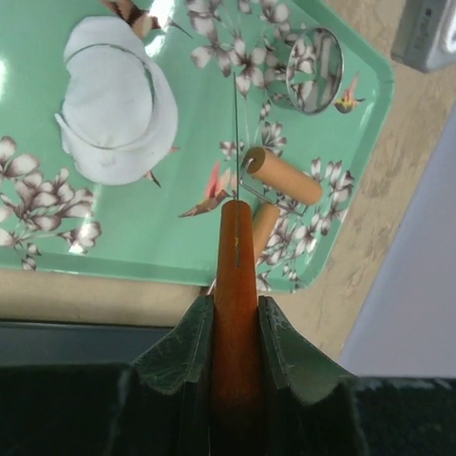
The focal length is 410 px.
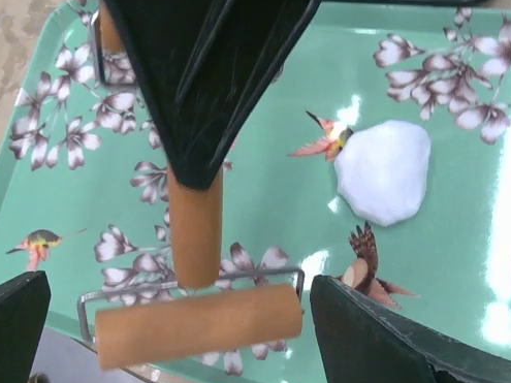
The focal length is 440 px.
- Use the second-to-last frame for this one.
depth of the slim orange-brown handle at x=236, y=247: 15 centimeters.
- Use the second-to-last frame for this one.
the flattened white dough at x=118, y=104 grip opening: 9 centimeters.
